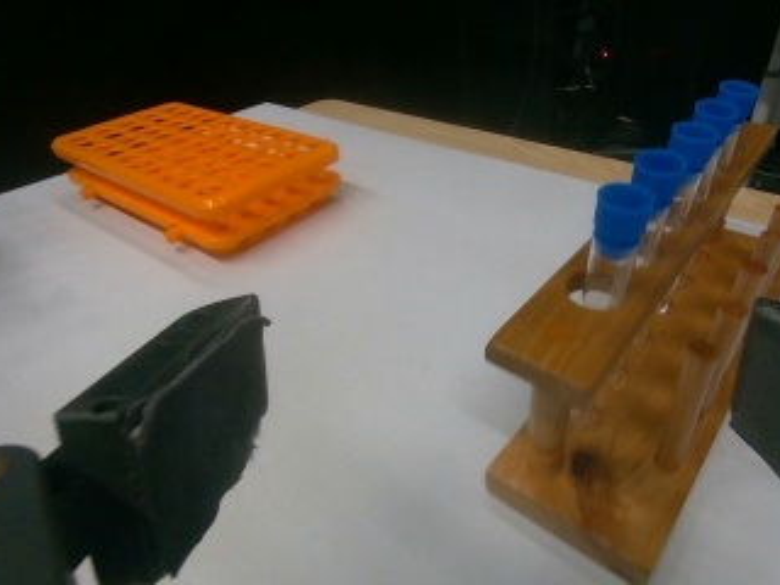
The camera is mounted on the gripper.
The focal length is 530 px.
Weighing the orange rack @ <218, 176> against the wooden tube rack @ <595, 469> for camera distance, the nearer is the wooden tube rack.
